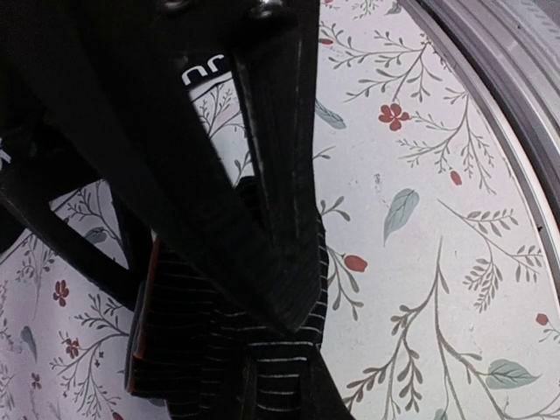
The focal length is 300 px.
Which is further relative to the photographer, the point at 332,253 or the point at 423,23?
the point at 423,23

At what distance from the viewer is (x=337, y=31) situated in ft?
0.62

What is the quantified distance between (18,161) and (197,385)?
0.11m

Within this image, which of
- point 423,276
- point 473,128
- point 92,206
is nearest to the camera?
point 423,276

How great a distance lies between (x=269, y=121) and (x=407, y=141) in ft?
0.38

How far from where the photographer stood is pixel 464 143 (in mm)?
141

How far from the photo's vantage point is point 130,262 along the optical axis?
0.357 ft

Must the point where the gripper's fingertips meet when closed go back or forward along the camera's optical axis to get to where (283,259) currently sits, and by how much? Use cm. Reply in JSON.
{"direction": "back", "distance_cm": 3.3}

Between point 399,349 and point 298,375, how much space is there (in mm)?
63

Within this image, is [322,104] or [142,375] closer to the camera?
[142,375]

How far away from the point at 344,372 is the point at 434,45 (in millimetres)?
212

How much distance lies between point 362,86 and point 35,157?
0.17 metres

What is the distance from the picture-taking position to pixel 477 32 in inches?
6.80

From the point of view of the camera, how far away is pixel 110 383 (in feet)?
0.41

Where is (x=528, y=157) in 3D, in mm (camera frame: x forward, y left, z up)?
(150, -170, 32)

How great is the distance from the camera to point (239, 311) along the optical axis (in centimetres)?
8.9

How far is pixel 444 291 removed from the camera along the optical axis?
11.6 centimetres

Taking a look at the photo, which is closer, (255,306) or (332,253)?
(255,306)

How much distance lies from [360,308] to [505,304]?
73 millimetres

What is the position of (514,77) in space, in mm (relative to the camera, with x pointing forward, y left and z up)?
(151, -168, 91)

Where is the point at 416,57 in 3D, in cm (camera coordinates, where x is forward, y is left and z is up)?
(17.0, -9.4, 10.0)

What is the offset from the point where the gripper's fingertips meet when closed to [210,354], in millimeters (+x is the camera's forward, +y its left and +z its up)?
(4, 25, -3)

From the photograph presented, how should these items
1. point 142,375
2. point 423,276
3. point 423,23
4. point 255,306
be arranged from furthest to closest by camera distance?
point 423,23 → point 423,276 → point 142,375 → point 255,306

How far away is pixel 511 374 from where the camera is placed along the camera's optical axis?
9.4 cm

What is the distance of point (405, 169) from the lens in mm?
142

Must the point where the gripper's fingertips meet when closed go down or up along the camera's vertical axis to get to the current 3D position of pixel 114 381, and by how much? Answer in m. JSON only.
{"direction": "down", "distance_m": 0.042}

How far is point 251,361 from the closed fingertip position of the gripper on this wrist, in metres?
0.02
